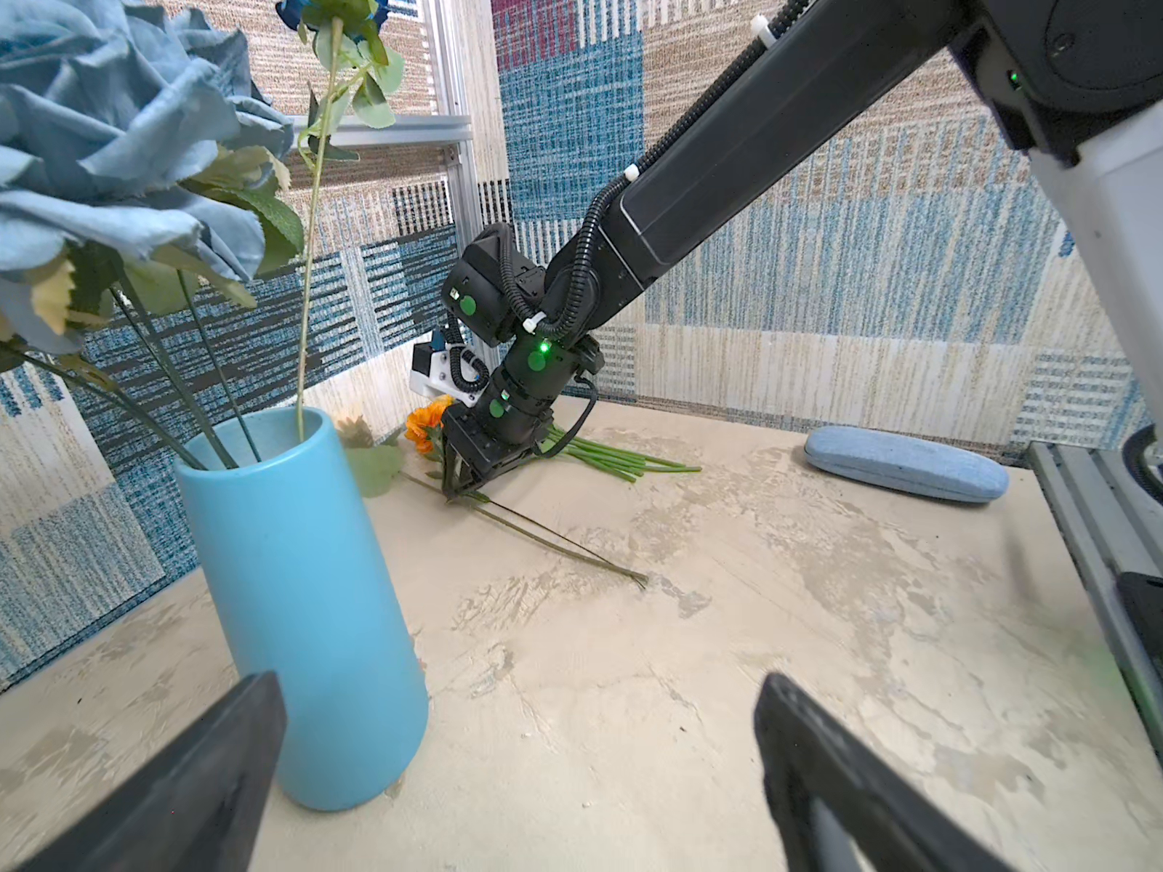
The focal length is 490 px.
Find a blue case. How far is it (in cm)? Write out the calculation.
Position in the image: (897, 461)
Endpoints: (901, 490), (912, 437)
Size in pixels = √((912 - 901)² + (490 - 437)²) = 54 px
Actual size ≈ 5.4 cm
Depth = focal length × actual size / size in pixels = 490 × 5.4 / 54 = 49.0 cm
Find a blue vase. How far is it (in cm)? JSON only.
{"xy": [276, 516], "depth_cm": 22.4}
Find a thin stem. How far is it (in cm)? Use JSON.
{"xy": [243, 422], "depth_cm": 26.4}
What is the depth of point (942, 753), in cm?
28.4
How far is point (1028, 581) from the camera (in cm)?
37.8
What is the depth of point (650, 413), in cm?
69.2
